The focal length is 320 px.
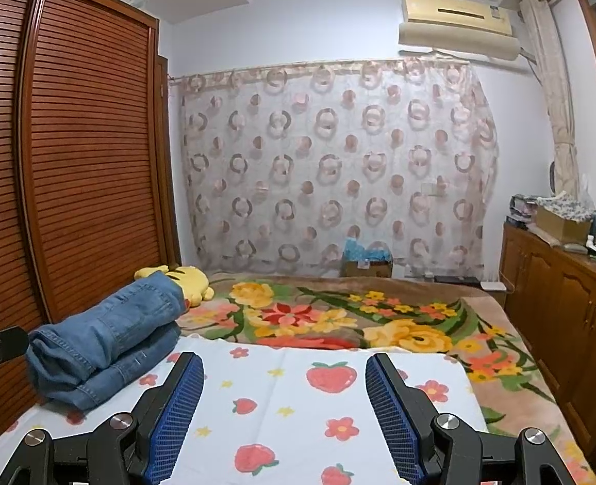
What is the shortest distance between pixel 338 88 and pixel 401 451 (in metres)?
2.13

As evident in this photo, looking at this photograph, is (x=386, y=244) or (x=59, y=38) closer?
(x=59, y=38)

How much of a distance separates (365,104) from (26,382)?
2.14 metres

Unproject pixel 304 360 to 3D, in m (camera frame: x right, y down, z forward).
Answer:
(0.013, 0.206, 0.563)

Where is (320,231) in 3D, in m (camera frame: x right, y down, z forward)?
(0.141, -0.069, 2.105)

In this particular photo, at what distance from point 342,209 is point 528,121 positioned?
1.49 m

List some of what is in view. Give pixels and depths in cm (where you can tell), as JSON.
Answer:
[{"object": "pants", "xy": [109, 337], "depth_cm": 43.5}, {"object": "bed", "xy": [467, 337]}, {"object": "yellow plush toy", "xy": [189, 280]}, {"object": "white strawberry sheet", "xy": [287, 441], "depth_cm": 36.2}, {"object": "wooden wardrobe", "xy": [81, 157], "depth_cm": 91.3}]

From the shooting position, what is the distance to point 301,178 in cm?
206.2

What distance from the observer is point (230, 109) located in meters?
2.02

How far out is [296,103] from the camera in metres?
1.98

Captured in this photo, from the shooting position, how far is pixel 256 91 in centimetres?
198.8

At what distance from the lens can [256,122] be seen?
202.1cm

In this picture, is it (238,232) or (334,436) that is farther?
(238,232)

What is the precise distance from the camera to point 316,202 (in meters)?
2.08

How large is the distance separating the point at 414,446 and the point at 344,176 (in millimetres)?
2020

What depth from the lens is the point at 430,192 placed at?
1.98m

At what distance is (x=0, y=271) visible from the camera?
0.59m

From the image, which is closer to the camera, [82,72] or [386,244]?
[82,72]
